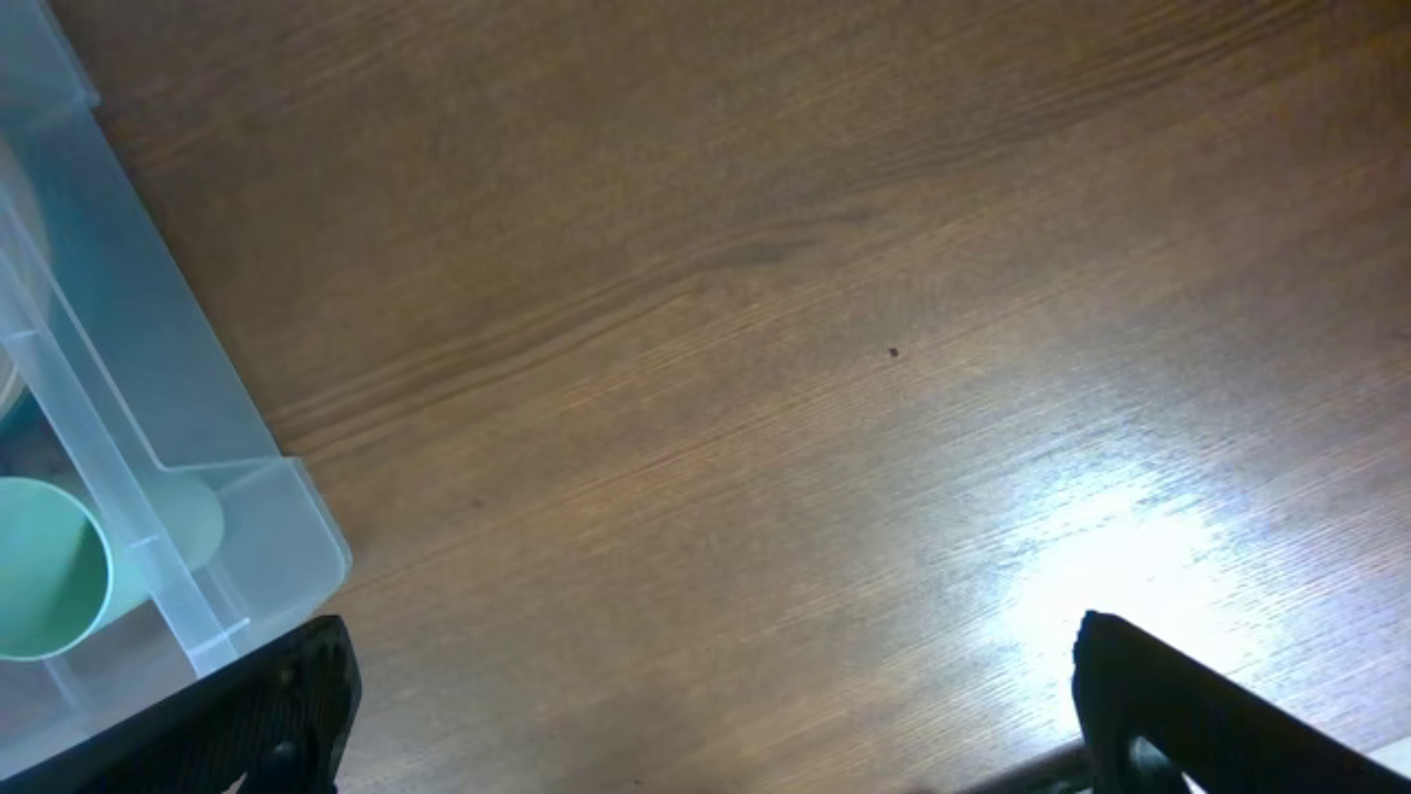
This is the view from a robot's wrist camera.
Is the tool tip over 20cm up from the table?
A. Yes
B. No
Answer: A
